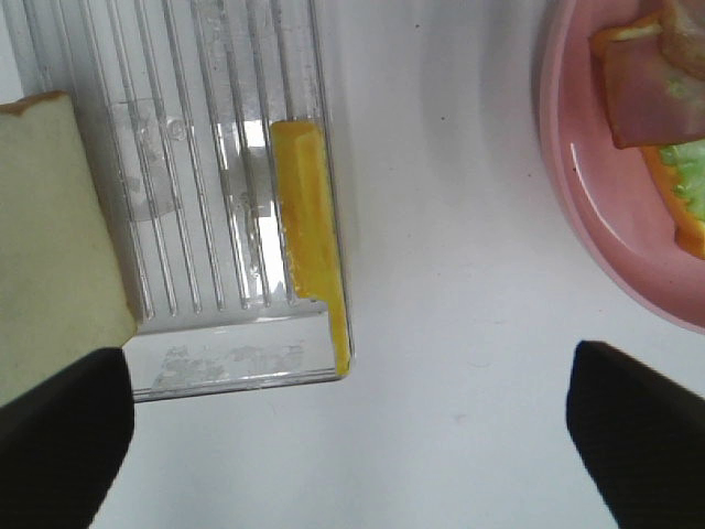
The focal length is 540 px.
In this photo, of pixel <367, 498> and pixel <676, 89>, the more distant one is pixel <367, 498>.
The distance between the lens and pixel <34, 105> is 20 cm.
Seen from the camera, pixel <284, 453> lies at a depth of 28 cm.
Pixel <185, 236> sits 25 cm from the camera.
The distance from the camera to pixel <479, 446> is 28 cm.
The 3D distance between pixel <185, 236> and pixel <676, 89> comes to 21 cm.
